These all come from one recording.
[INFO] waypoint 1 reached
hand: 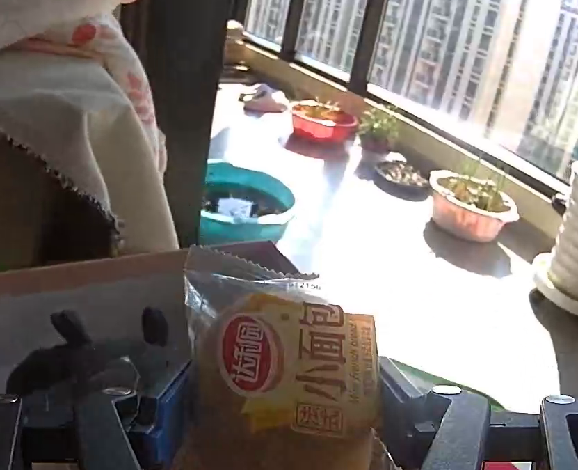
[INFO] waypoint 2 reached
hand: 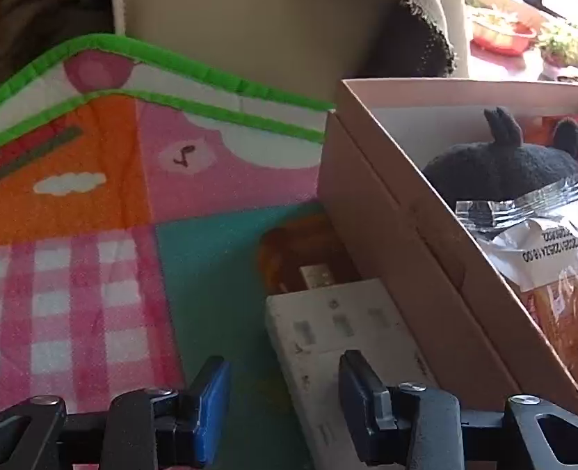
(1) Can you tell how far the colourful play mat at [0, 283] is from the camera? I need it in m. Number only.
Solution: 0.21
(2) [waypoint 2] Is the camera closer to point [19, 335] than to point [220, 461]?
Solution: No.
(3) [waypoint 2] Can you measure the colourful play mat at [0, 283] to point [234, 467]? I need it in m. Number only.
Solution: 0.13
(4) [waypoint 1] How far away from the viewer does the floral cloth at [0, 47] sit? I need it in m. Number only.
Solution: 0.36
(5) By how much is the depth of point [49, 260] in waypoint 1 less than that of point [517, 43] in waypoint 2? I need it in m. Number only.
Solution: 1.66
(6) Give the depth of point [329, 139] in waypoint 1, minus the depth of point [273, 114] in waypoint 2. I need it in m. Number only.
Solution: 2.03
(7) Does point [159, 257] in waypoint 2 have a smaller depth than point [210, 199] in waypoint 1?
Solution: Yes.
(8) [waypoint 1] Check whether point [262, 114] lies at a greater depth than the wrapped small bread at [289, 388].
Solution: Yes.
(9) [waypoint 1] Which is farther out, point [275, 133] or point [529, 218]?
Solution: point [275, 133]
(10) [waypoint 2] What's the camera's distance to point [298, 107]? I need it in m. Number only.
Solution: 0.34
